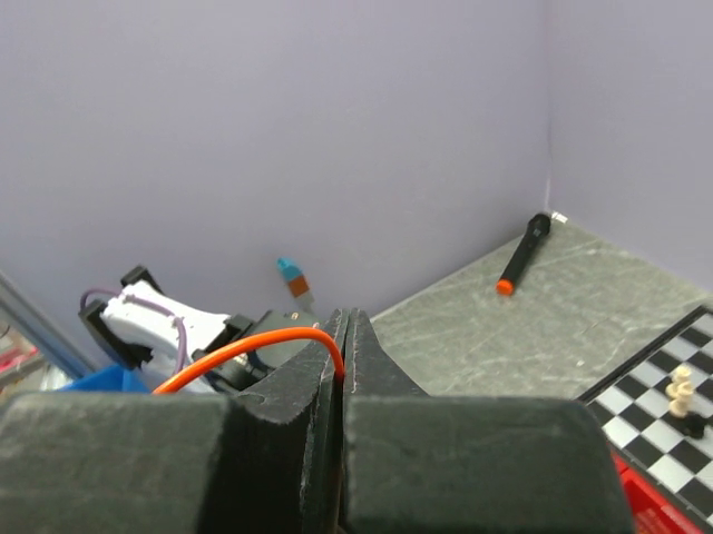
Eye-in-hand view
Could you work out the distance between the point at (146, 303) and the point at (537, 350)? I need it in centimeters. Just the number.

61.8

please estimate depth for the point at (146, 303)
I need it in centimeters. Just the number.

50.3

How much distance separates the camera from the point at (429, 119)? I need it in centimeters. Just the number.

80.1

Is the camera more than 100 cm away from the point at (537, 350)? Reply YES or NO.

NO.

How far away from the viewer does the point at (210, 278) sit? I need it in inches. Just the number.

29.6

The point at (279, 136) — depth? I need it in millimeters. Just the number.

690

